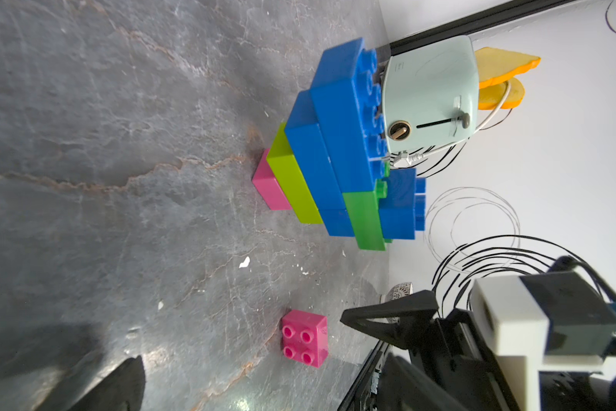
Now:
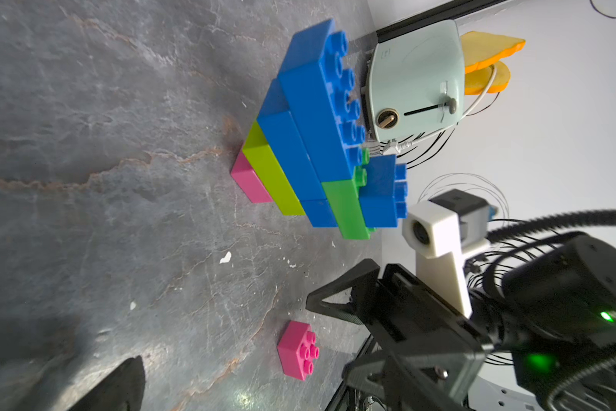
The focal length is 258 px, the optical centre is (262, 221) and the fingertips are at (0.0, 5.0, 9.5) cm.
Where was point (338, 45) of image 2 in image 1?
[369, 63]
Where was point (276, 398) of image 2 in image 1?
[286, 405]
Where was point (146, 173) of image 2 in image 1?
[177, 178]
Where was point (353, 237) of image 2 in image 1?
[368, 247]
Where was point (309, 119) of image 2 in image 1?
[337, 132]
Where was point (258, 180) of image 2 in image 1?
[279, 188]
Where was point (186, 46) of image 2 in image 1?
[217, 58]
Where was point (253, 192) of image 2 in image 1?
[272, 199]
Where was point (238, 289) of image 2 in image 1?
[255, 294]
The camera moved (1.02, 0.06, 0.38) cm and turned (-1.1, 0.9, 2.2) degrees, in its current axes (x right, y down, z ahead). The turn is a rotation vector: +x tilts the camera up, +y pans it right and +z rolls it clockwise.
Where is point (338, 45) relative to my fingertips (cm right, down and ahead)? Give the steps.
Match in image 1: (369, 63)
Lens distortion: small
With the camera's turn undone = (369, 63) rotated by (1.1, -0.9, -2.2) degrees = (359, 53)
Shift in x = 359 - 338 = 21 px
Pixels from centre = 359 - 262 = 97 px
Depth = (focal length * move right - pixels from centre * move ahead) / shift = (258 * 1.02 - 97 * 0.38) / 21 = (263.16 - 36.86) / 21 = 226.3 / 21 = 10.8 cm
Right of the camera: about 3.2 cm
Down from the camera: about -6.9 cm
From the fingertips = (right, down, depth) - fingertips = (3.2, -6.9, 10.8) - (0.0, 5.0, 9.5) = (3.2, -11.9, 1.3) cm
If I closed now, would that point be between the fingertips? no
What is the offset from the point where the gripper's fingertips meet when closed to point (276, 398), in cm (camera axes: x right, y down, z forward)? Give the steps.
Match in image 1: (286, 405)
Lens distortion: small
With the camera's turn undone = (286, 405) rotated by (1.1, -0.9, -2.2) degrees = (288, 396)
Shift in x = 288 - 276 = 12 px
Pixels from centre = 288 - 262 = 26 px
Depth = (focal length * move right - pixels from centre * move ahead) / shift = (258 * 1.02 - 26 * 0.38) / 12 = (263.16 - 9.88) / 12 = 253.28 / 12 = 21.1 cm
Right of the camera: about 1.2 cm
Down from the camera: about 13.5 cm
From the fingertips = (right, down, depth) - fingertips = (1.2, 13.5, 21.1) - (0.0, 5.0, 9.5) = (1.2, 8.5, 11.6) cm
If I closed now, would that point be between the fingertips? no
